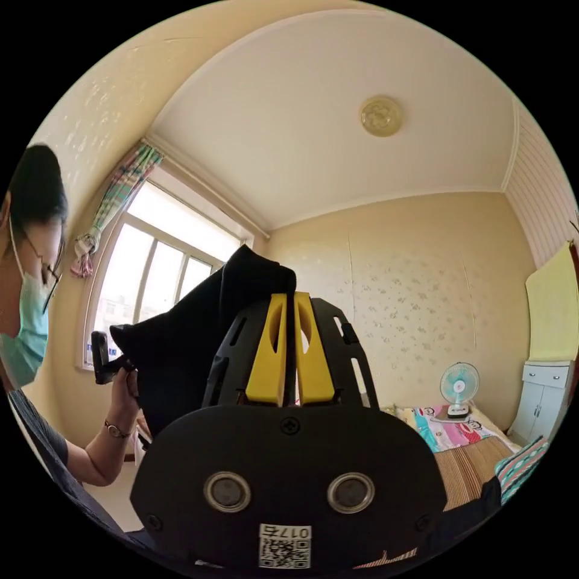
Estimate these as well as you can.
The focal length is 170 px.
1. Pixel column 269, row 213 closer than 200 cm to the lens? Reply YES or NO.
NO
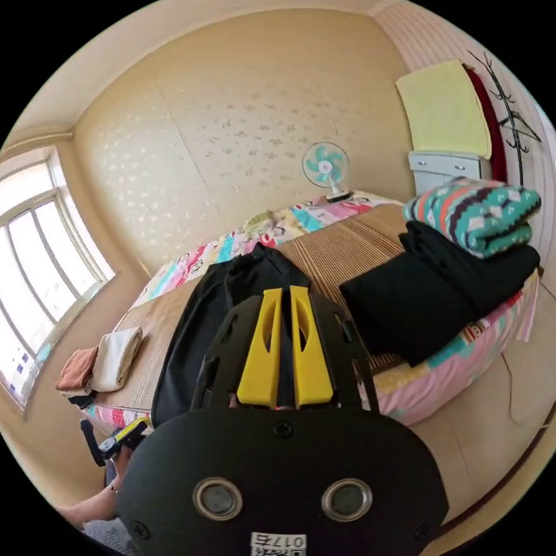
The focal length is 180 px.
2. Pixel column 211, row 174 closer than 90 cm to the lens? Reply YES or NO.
NO
